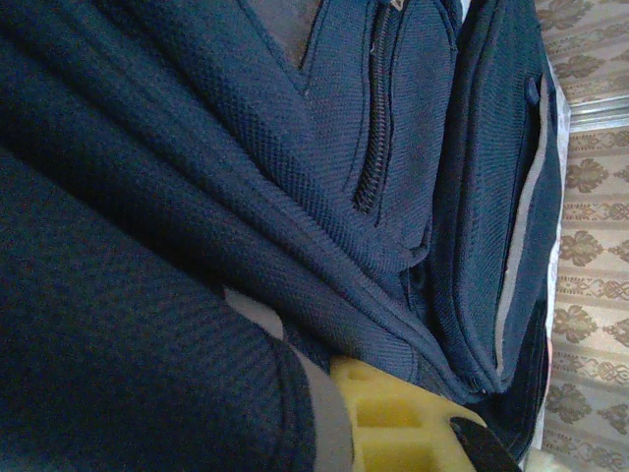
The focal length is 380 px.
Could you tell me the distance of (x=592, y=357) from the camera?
0.67m

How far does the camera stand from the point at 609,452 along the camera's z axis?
24.49 inches

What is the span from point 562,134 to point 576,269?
0.827 feet

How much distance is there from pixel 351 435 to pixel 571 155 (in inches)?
34.57

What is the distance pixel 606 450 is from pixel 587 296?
252mm

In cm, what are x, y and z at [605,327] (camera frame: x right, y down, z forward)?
(50.2, 15.9, 65.9)

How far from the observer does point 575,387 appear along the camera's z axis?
0.67 m

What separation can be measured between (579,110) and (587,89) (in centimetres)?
5.7

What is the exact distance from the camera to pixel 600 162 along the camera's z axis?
2.355ft

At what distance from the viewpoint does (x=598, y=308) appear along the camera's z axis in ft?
2.21

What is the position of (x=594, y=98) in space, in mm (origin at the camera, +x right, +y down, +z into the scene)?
(514, -256, 704)

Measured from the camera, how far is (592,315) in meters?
0.68

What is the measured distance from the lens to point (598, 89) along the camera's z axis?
2.218ft

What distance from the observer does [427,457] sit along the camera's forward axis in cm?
5.8

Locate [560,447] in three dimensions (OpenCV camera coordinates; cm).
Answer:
(42.7, 37.1, 66.6)

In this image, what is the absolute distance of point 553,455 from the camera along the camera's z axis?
67.0cm
